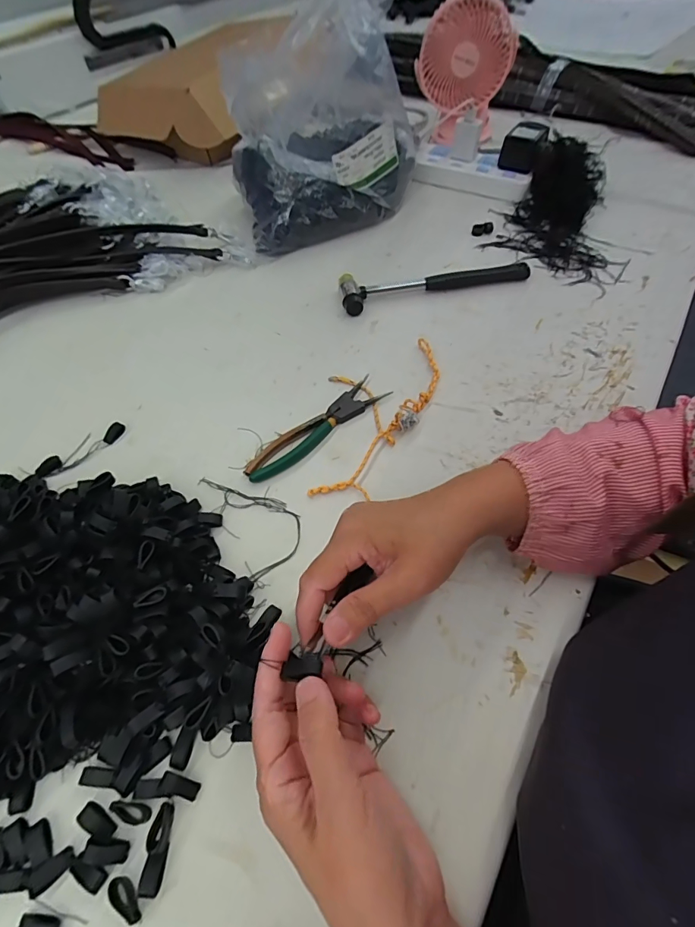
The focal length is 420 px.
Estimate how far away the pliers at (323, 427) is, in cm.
41.0
